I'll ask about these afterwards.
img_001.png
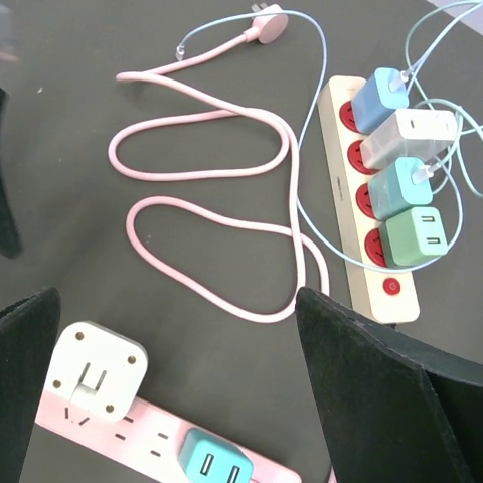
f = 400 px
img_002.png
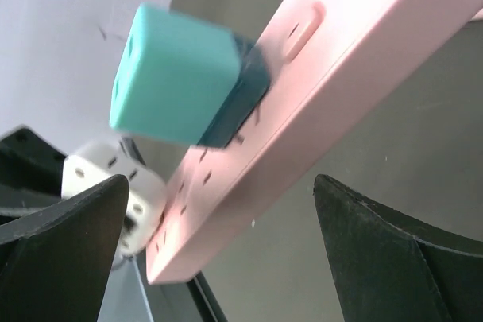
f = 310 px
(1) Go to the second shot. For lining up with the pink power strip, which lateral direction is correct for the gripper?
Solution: Right.
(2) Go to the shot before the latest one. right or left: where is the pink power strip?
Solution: Left.
